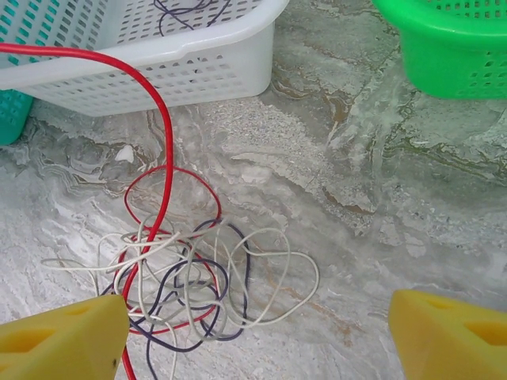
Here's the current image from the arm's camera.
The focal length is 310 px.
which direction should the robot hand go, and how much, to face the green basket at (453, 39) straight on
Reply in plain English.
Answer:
I'd say 9.1 cm right and 7.4 cm up.
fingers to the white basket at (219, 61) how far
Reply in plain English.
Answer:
About 16.4 cm straight-line.
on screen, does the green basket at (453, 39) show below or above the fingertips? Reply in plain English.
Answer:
The green basket at (453, 39) appears above the fingertips in the picture.
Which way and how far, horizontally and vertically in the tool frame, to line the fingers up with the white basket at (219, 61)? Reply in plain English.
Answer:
The gripper should go 2.4 cm left and 6.2 cm up.
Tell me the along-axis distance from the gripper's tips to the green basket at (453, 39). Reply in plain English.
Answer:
Roughly 8.7 cm.
